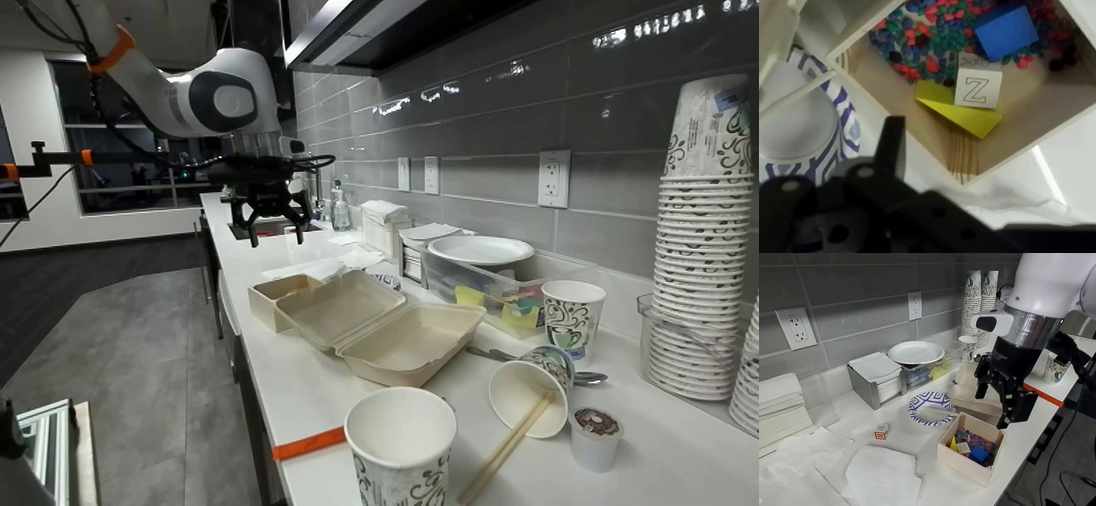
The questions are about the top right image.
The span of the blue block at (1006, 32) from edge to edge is 4 cm.
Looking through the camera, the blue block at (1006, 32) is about 28 cm away.
